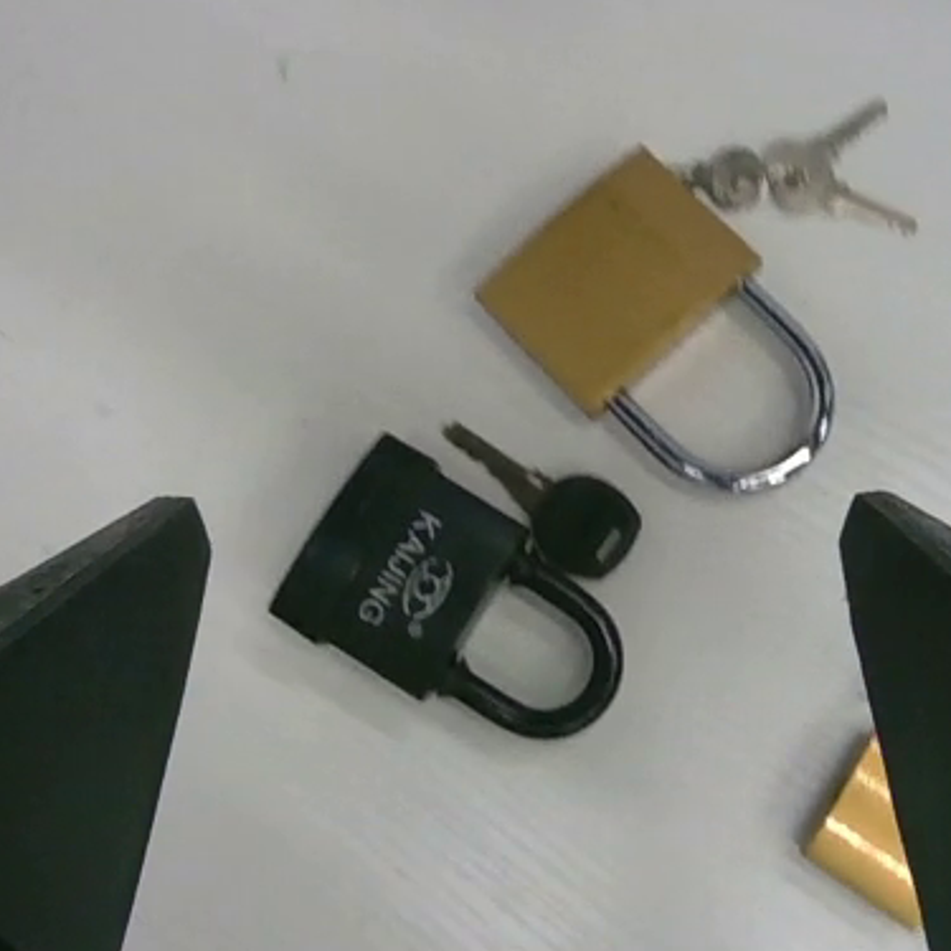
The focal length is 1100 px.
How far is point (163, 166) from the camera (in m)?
0.351
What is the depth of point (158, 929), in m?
0.287
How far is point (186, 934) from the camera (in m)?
0.286
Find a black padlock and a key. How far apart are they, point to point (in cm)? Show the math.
Black padlock: pixel (414, 554), depth ≈ 28.2 cm
Key: pixel (587, 518), depth ≈ 30.0 cm
Gap in the image plane ≈ 4.6 cm
Depth gap = 30.0 - 28.2 = 1.8 cm
Total distance = √(gap in the image plane² + depth gap²) = √(4.6² + 1.8²) = 4.9 cm
